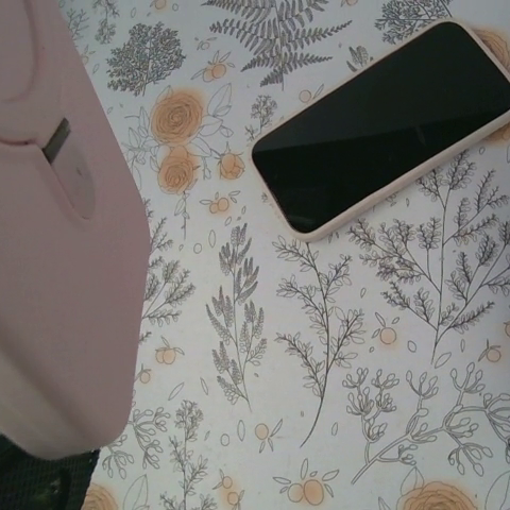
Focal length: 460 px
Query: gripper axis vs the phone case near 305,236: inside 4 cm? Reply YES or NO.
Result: YES.
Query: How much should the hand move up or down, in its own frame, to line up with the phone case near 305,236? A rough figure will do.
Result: 0.03 m down.
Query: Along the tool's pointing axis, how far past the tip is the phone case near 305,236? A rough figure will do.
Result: 0.17 m.
